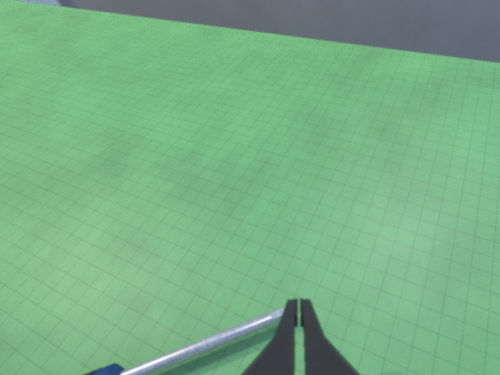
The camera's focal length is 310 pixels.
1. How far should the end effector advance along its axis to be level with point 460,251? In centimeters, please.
Still 5.3 centimeters.
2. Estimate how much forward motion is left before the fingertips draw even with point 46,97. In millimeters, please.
Point 46,97: 200 millimeters.
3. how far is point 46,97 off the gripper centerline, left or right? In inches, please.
Estimate: 10.3 inches to the left.
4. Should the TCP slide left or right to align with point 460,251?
Right, no doubt.
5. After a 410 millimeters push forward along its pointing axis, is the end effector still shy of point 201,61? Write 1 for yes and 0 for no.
0
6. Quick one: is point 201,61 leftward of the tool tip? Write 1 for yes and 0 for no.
1
